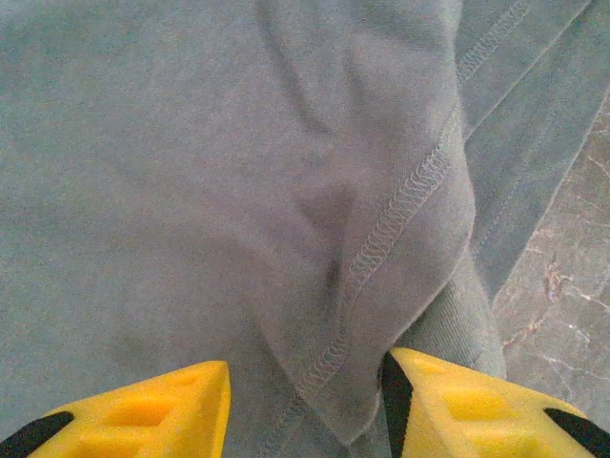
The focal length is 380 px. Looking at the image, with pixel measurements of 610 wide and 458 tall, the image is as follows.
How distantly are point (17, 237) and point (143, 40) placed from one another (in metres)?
0.079

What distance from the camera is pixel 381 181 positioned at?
11.2 centimetres

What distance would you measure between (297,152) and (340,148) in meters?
0.015

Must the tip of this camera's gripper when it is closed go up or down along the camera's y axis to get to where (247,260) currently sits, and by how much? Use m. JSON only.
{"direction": "up", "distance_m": 0.025}

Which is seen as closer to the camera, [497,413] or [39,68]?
[497,413]

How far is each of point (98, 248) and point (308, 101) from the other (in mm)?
87

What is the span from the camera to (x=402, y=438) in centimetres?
7.7

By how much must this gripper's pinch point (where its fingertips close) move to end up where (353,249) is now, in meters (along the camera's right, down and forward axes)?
(0.014, -0.029, 0.016)

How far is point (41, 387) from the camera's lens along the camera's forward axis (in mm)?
120

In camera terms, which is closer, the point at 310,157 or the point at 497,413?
the point at 497,413

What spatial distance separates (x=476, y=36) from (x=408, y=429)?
137 millimetres

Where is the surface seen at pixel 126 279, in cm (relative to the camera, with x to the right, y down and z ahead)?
(-5.8, 1.6, 12.4)

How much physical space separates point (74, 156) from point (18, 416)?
0.086 metres

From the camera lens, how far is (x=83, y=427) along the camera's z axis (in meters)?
0.061

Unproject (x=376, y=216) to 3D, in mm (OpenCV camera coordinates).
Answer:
(22, -4, 107)

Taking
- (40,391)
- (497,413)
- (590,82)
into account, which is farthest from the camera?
(590,82)

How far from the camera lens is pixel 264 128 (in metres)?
0.131

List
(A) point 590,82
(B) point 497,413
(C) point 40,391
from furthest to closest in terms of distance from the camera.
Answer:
1. (A) point 590,82
2. (C) point 40,391
3. (B) point 497,413

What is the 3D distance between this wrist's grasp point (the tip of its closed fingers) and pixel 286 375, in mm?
34

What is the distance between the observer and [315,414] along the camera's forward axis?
0.123 m

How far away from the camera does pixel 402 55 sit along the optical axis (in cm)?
12.3

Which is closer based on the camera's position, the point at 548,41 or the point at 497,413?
the point at 497,413

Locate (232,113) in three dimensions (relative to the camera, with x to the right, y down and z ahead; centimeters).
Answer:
(-2.4, -4.1, 13.0)

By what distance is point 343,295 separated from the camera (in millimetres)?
111

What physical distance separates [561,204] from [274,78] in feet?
0.378

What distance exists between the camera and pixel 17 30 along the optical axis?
12.7 cm

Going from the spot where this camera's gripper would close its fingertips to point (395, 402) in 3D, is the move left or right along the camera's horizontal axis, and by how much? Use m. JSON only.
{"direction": "right", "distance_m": 0.020}
